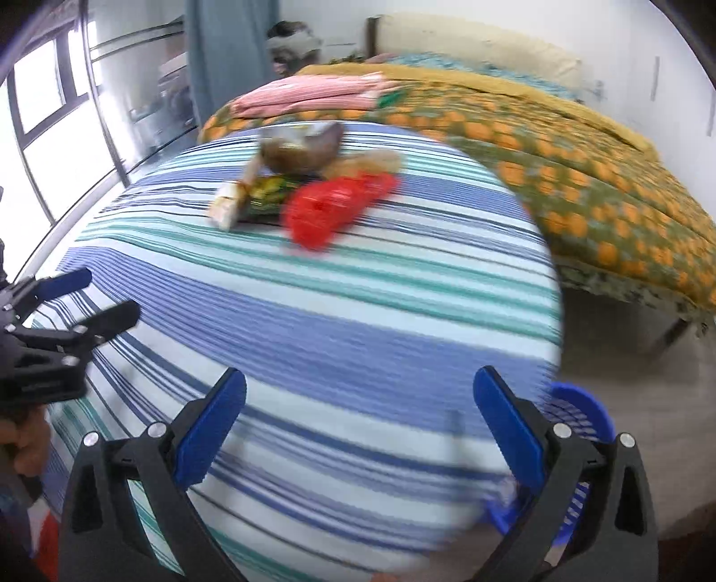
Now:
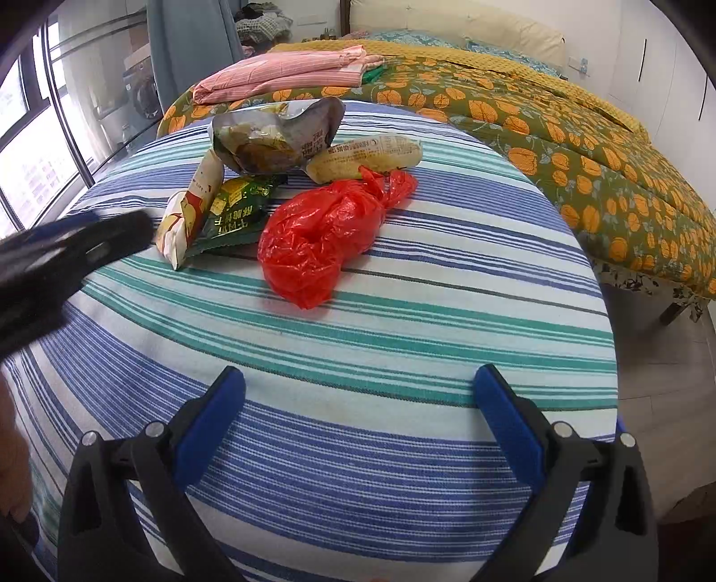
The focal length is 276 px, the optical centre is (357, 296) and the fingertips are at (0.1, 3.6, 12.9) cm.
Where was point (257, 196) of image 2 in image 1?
[286, 187]
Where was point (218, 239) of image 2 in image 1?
[257, 211]
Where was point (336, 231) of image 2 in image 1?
[333, 204]
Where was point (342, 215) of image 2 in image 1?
[338, 194]
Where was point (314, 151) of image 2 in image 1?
[328, 160]
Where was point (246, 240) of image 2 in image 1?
[277, 211]
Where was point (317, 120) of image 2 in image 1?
[332, 138]
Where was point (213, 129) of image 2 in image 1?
[256, 140]
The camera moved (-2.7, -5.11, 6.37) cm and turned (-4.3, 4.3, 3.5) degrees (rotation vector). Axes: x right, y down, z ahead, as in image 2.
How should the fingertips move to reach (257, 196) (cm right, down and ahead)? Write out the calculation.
Same point in image 1: (286, 187)
Lens distortion: too large to triangulate
Estimated depth ≈ 16.1 cm
Right of the camera ≈ -6.5 cm
Down from the camera ≈ -6.4 cm
From the fingertips = (right, down, depth) - fingertips = (-6.5, -6.4, 16.1) - (0.1, 3.6, 12.9) = (-6.6, -10.0, 3.2) cm
Between the fingers? no
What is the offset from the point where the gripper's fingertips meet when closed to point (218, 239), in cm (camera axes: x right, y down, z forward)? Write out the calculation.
Same point in image 1: (257, 211)
Lens distortion: too large to triangulate
Estimated depth ≈ 14.4 cm
Right of the camera ≈ -8.2 cm
Down from the camera ≈ -3.3 cm
From the fingertips = (right, down, depth) - fingertips = (-8.2, -3.3, 14.4) - (0.1, 3.6, 12.9) = (-8.3, -6.9, 1.5) cm
Between the fingers? no
